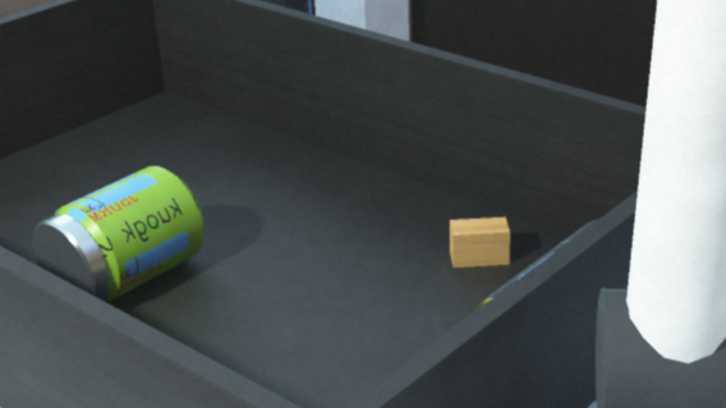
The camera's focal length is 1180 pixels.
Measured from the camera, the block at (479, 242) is 85.1 centimeters away.
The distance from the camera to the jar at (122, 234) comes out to 80.6 centimeters.
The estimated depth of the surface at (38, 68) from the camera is 105.2 centimeters.
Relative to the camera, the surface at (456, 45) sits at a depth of 145.7 centimeters.
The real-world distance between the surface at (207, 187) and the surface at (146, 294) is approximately 16.4 centimeters.
